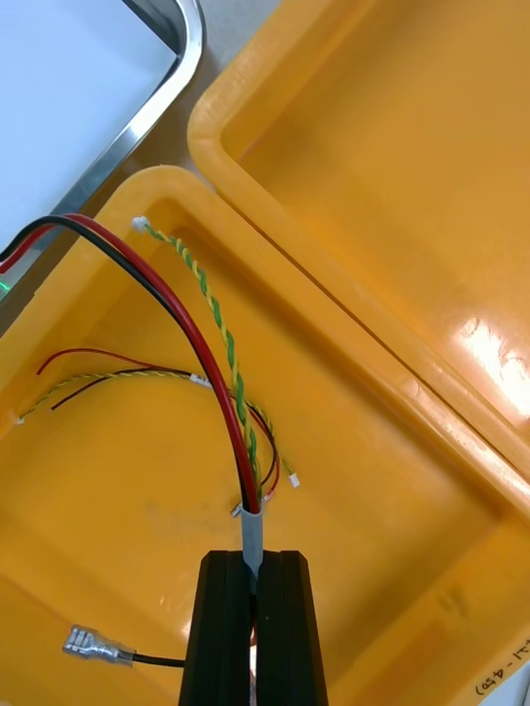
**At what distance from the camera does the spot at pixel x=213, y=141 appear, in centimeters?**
It's about 20 cm away.

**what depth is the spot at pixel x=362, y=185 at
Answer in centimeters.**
Its depth is about 27 cm.

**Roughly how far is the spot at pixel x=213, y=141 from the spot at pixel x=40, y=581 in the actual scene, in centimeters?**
~31 cm

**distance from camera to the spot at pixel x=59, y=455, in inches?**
Maybe 11 in.

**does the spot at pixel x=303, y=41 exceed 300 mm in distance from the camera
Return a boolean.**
False

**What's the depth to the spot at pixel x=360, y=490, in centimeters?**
Roughly 30 cm.

